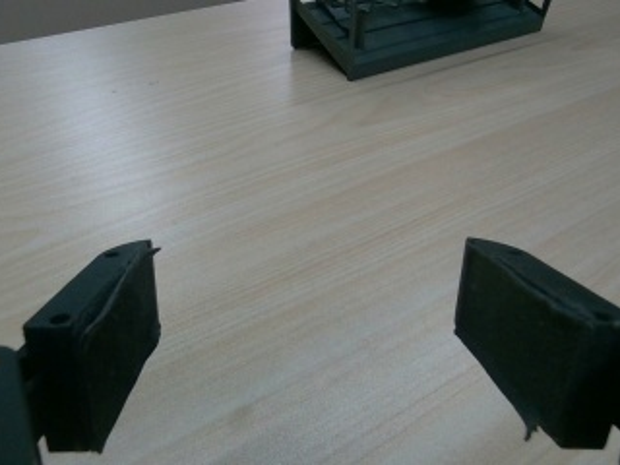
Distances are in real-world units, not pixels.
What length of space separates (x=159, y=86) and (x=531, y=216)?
0.307 metres

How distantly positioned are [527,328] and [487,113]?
0.286m

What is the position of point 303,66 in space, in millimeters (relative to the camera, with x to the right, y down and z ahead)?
(-7, -155, 395)

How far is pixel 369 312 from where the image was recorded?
0.192 m

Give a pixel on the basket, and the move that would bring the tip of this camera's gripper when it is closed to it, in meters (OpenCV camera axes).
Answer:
[415, 31], offset (0.096, -0.193, 0.282)

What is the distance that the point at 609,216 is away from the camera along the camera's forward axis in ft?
0.803

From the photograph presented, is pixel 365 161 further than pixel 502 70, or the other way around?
pixel 502 70

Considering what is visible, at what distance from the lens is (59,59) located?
41.1 centimetres

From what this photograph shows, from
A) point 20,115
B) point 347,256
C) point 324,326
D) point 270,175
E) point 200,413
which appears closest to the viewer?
point 200,413

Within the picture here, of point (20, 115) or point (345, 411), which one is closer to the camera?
point (345, 411)

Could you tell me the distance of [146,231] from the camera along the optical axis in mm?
226

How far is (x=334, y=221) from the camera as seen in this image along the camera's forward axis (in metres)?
0.236

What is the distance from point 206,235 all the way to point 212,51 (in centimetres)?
28.0

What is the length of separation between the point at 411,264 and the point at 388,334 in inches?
1.75

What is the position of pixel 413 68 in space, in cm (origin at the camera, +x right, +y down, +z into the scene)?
(9.3, -14.8, 38.9)

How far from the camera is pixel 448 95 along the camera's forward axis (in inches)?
13.77

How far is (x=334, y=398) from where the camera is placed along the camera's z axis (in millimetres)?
162

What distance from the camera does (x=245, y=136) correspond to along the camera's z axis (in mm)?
301
